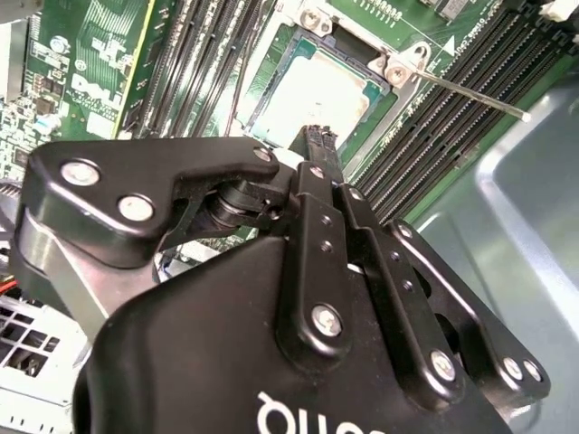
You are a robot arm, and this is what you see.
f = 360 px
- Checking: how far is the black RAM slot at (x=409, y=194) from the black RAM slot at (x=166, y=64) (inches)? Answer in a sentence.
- That's roughly 5.7 in.
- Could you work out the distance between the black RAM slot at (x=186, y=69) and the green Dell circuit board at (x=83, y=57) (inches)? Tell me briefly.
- Estimated: 2.1 in.
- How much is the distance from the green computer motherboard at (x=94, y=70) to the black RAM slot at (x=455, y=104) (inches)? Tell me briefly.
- About 7.0 in apart.
